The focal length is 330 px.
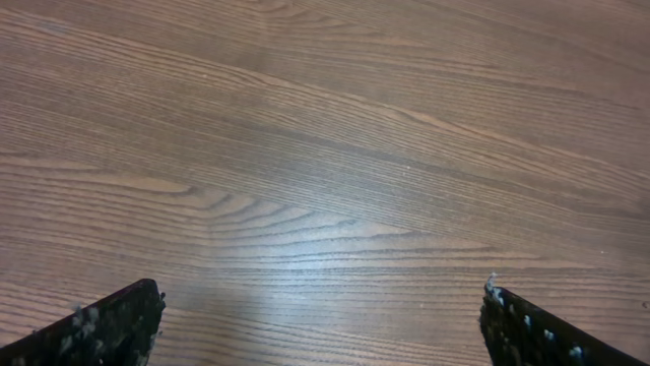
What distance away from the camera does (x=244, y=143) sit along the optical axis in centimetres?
37.9

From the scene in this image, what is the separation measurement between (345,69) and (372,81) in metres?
0.039

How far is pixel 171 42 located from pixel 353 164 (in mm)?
269

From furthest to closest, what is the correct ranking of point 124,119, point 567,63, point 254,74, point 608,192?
point 567,63, point 608,192, point 254,74, point 124,119

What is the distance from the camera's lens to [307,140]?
1.304 feet

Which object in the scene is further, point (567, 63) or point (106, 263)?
point (567, 63)

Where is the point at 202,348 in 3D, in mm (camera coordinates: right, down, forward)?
(-116, 154, 307)

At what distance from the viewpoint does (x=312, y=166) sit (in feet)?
1.274

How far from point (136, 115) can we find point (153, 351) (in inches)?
9.58

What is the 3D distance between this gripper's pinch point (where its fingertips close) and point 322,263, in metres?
0.265

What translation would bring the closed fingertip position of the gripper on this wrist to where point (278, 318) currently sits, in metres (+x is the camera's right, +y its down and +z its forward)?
(-0.046, 0.101, 0.233)

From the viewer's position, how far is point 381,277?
1.194 feet

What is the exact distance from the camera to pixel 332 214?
375mm

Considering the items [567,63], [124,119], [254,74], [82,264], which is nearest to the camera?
[82,264]

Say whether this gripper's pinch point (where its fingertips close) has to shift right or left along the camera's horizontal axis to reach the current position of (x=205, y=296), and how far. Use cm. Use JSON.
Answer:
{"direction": "left", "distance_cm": 11.7}

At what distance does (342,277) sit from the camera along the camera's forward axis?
35.5 cm

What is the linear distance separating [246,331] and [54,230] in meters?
0.207

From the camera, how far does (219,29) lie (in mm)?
422

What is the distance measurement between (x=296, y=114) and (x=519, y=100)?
342 mm

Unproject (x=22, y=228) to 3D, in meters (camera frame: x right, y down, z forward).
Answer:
(-0.285, 0.042, 0.307)

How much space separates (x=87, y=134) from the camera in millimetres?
346

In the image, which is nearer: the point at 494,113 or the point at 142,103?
the point at 142,103

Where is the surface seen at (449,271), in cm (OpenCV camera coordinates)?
(14.3, 10.3, 38.2)

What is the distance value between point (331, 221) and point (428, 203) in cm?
12.4

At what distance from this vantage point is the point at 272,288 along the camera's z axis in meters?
0.337

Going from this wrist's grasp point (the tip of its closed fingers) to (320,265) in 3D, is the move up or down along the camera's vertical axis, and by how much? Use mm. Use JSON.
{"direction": "down", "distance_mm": 54}

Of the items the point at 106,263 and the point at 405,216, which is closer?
the point at 106,263
